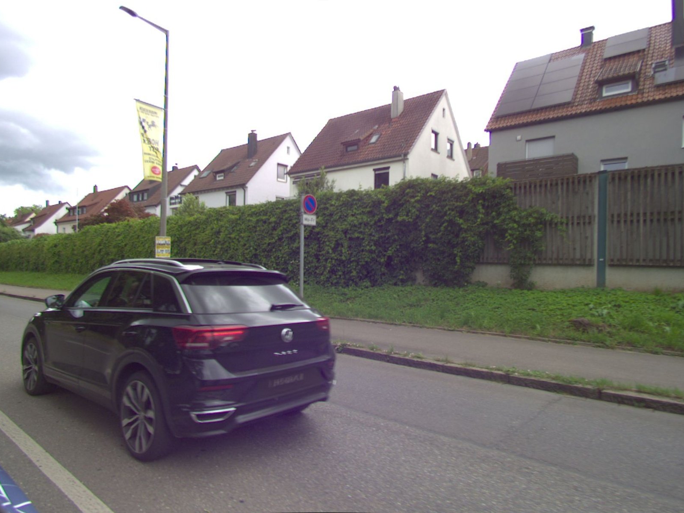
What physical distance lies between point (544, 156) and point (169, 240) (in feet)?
58.0

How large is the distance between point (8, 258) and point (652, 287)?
48.9 m

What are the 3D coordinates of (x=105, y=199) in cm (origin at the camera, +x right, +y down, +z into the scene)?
(-3372, -796, 5953)

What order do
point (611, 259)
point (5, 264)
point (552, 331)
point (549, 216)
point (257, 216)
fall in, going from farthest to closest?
point (5, 264)
point (257, 216)
point (549, 216)
point (611, 259)
point (552, 331)

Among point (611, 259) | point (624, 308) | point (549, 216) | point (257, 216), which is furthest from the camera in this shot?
point (257, 216)

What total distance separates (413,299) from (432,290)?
2.45 ft

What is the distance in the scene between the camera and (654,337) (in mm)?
7172

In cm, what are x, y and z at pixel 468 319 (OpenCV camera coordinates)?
(268, 130, 915)

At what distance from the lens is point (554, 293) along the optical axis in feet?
32.3

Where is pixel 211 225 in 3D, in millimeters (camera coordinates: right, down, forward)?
(-5630, -1288, 18257)

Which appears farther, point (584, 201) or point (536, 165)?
point (536, 165)

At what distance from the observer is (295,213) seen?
599 inches

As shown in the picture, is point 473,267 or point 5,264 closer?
point 473,267

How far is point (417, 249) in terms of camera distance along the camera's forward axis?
1213cm

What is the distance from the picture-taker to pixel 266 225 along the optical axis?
52.7 feet

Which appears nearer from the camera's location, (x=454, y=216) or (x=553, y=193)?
(x=553, y=193)

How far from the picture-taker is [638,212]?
922 cm

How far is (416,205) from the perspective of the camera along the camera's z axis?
470 inches

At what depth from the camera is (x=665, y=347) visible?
22.8 feet

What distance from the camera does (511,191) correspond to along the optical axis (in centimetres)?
1071

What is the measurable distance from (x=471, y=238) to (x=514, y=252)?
44.1 inches

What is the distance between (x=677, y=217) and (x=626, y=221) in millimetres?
845

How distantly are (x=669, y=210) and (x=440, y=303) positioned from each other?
5283 mm
